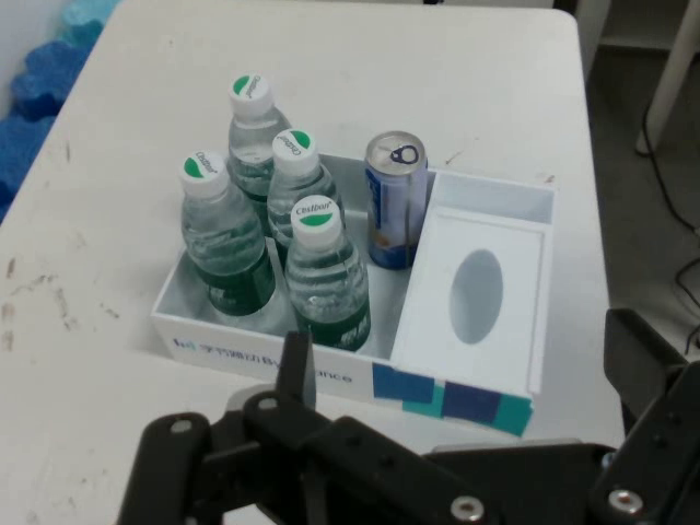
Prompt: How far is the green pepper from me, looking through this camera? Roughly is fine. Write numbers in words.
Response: not in this picture

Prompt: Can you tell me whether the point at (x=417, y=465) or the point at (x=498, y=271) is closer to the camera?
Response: the point at (x=417, y=465)

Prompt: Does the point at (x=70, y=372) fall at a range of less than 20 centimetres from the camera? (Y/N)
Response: N

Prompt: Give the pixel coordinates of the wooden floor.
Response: not found

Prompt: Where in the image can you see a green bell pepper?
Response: not in the image

